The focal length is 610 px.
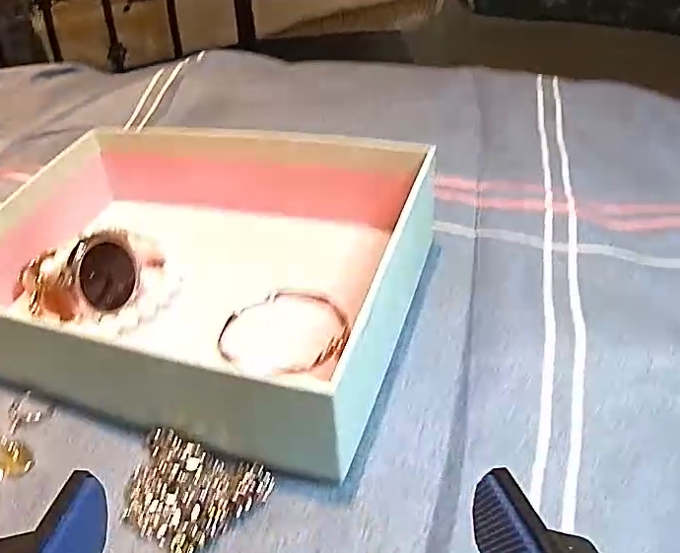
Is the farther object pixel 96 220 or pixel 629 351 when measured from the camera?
pixel 96 220

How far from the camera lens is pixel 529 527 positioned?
9.0 centimetres

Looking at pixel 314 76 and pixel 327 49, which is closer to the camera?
pixel 314 76

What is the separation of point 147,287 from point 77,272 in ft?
0.140

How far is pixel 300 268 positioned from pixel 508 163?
0.523ft

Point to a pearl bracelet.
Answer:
(102,277)

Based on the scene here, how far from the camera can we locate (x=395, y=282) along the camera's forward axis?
9.09 inches

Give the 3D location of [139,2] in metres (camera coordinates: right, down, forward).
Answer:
(-0.489, -0.702, 1.366)

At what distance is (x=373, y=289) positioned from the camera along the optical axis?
203 millimetres

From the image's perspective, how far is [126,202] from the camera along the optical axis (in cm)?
35.4

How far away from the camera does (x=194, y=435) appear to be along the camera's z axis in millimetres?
210

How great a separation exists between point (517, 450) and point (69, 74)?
1.915ft

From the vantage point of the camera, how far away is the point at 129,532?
18.5 centimetres

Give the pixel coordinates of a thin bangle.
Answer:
(284,331)

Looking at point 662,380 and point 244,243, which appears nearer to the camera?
point 662,380

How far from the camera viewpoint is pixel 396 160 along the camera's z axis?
285 mm

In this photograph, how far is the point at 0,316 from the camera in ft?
0.678

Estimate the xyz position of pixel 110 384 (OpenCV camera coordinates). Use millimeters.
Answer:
(-83, 39, 207)

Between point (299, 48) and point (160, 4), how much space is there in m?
0.540
